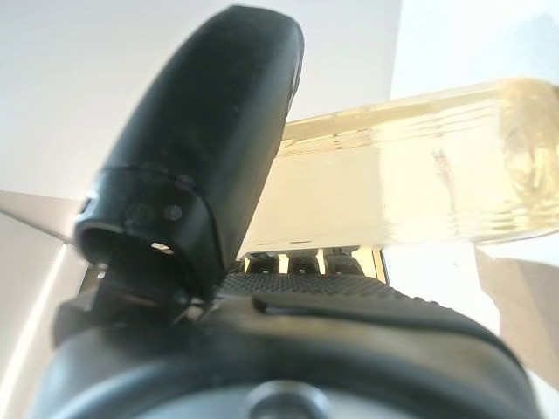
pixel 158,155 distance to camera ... 2.1 inches
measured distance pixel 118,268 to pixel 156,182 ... 0.8 inches
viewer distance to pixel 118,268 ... 2.1 inches
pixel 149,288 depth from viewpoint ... 2.1 inches
